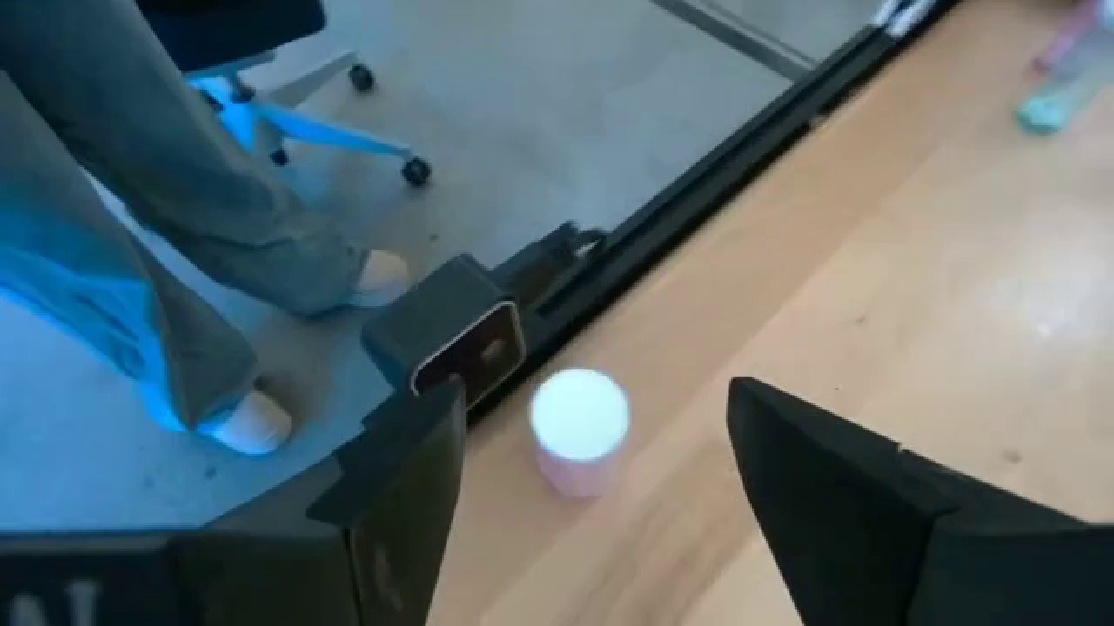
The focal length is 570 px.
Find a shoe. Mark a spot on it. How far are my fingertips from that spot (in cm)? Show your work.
Where the fingertips would meet: at (609, 409), depth ≈ 10.9 cm
Shoe: at (385, 277), depth ≈ 117.5 cm
Ahead = object depth - fingertip depth = 117.5 - 10.9 = 106.6 cm
Right of the fingertips ≈ -35.9 cm
Down from the fingertips ≈ -9.2 cm
Total distance = sqrt(ahead^2 + right^2 + down^2) = sqrt(106.6^2 + (-35.9)^2 + (-9.2)^2) = 112.9 cm
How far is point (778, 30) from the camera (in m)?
1.624
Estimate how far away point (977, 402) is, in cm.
21.9
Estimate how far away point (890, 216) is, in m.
0.264
